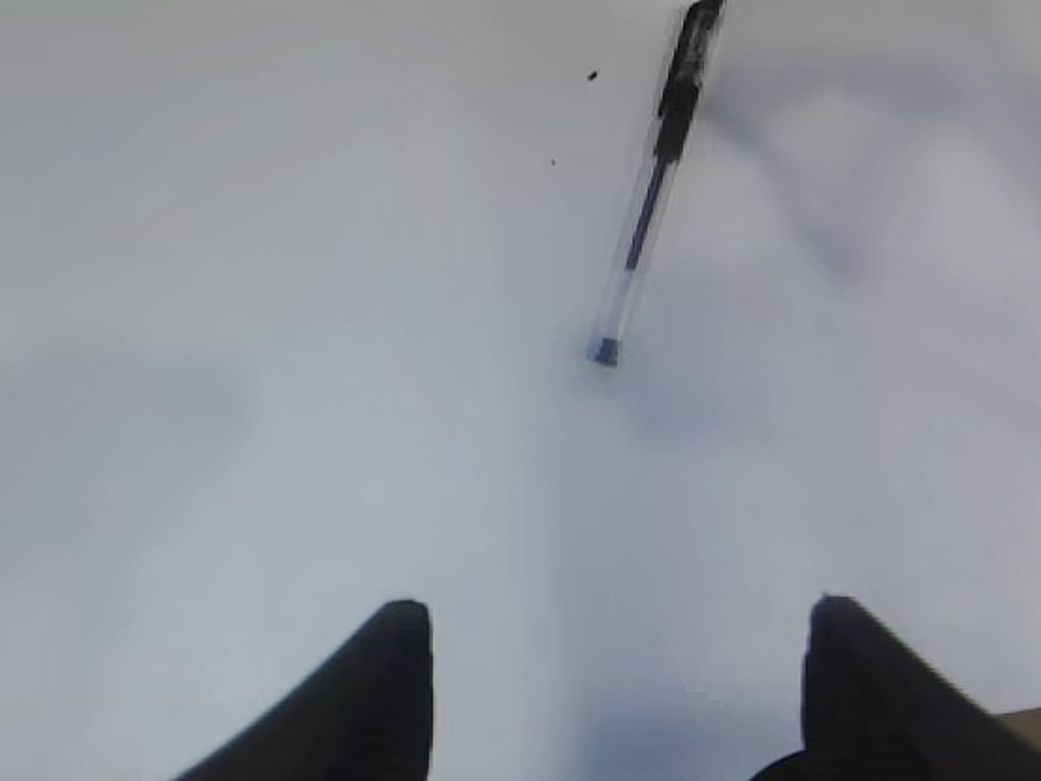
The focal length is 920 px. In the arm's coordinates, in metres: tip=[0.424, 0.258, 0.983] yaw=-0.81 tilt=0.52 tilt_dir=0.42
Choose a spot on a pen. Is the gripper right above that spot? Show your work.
Pen: at (684, 83)
Going straight down, the gripper lands at: (499, 579)
Offset right in the image ≈ 0.065 m
Offset up in the image ≈ 0.185 m
Image right, in the arm's axes = (cos(yaw), sin(yaw)) = (cos(-0.81), sin(-0.81)) = (0.689, -0.724)
Image up, in the arm's axes = (-sin(yaw), cos(yaw)) = (0.724, 0.689)
Move = offset right × image right + offset up × image up = 0.065 × (0.689, -0.724) + 0.185 × (0.724, 0.689) = (0.179, 0.080) m
Goal = tip + move = (0.424, 0.258) + (0.179, 0.080) = (0.603, 0.338) m
Length of the move = √(0.179² + 0.080²) = 0.196 m
Lined up (within 0.02 m)? 0.196 ≥ 0.02, so no
